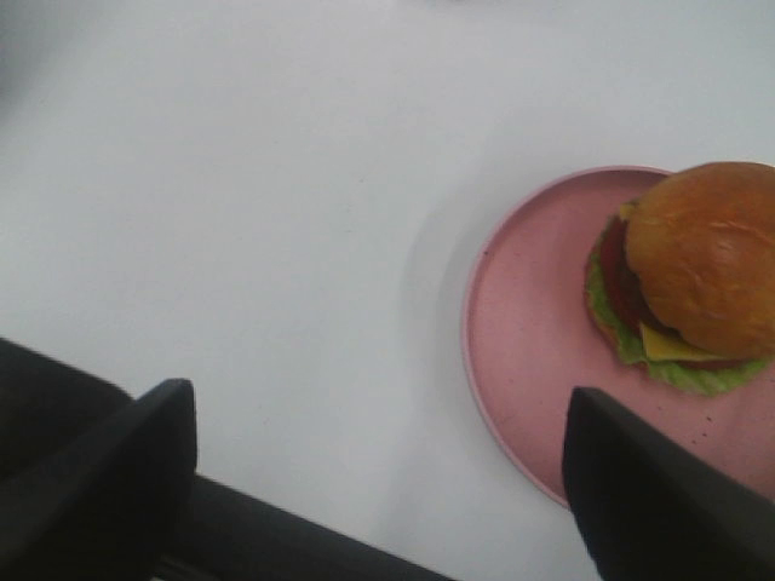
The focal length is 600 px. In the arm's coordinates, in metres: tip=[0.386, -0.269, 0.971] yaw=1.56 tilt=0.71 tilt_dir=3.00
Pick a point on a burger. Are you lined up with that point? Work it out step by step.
Burger: pixel (707, 256)
Where the gripper would land if it went straight down: (334, 463)
Offset right in the image ~ 0.157 m
Offset up in the image ~ 0.084 m
Image right, in the arm's axes = (cos(yaw), sin(yaw)) = (cos(1.56), sin(1.56)) = (0.011, 1.000)
Image up, in the arm's axes = (-sin(yaw), cos(yaw)) = (-1.000, 0.011)
Move = offset right * image right + offset up * image up = 0.157 * (0.011, 1.000) + 0.084 * (-1.000, 0.011) = (-0.082, 0.158) m
Goal = tip + move = (0.386, -0.269) + (-0.082, 0.158) = (0.304, -0.111) m
Length of the move = sqrt((-0.082)**2 + 0.158**2) = 0.178 m
Lined up (within 0.02 m)? 0.178 >= 0.02, so no
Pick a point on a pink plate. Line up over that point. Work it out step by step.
Pink plate: pixel (533, 327)
Where the gripper would land if it went straight down: (334, 463)
Offset right in the image ~ 0.108 m
Offset up in the image ~ 0.071 m
Image right, in the arm's axes = (cos(yaw), sin(yaw)) = (cos(1.56), sin(1.56)) = (0.011, 1.000)
Image up, in the arm's axes = (-sin(yaw), cos(yaw)) = (-1.000, 0.011)
Move = offset right * image right + offset up * image up = 0.108 * (0.011, 1.000) + 0.071 * (-1.000, 0.011) = (-0.070, 0.109) m
Goal = tip + move = (0.386, -0.269) + (-0.070, 0.109) = (0.316, -0.160) m
Length of the move = sqrt((-0.070)**2 + 0.109**2) = 0.130 m
Lined up before the move (within 0.02 m)? 0.130 >= 0.02, so no
